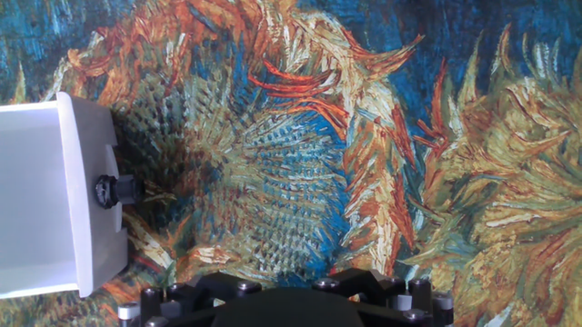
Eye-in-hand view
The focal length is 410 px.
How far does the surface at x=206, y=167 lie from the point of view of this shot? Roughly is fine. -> Approximately 0.43 meters
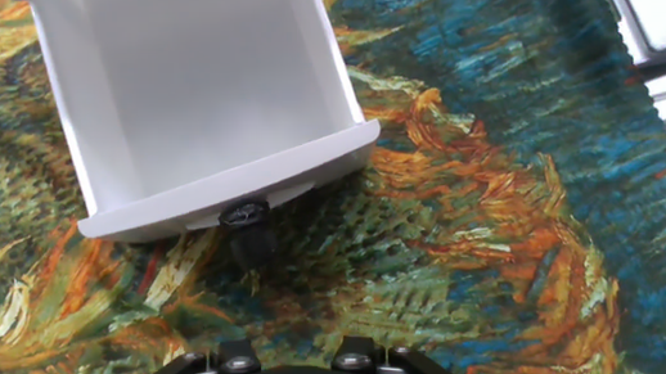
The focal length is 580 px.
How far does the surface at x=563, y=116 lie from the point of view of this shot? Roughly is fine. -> Approximately 0.41 meters
